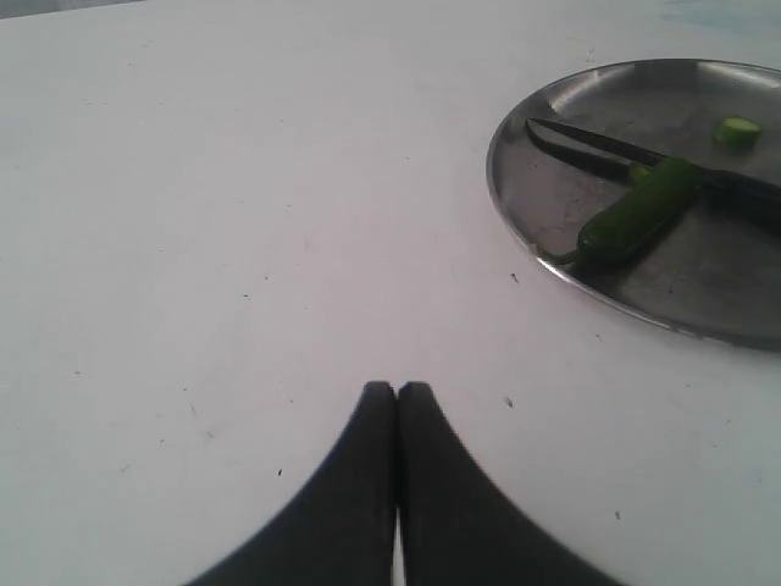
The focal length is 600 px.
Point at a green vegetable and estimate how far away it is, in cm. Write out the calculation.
Position in the image: (616, 232)
Endpoints: (613, 203), (643, 245)
Apparent size = sqrt((643 - 613)^2 + (245 - 203)^2) = 52 px
True size: about 2.6 cm
Distance from the camera = focal length * true size / apparent size = 600 * 2.6 / 52 = 30.0 cm
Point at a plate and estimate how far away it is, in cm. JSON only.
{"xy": [705, 281], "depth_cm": 29.1}
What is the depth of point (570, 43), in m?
0.498
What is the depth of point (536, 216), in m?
0.338
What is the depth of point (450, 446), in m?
0.091
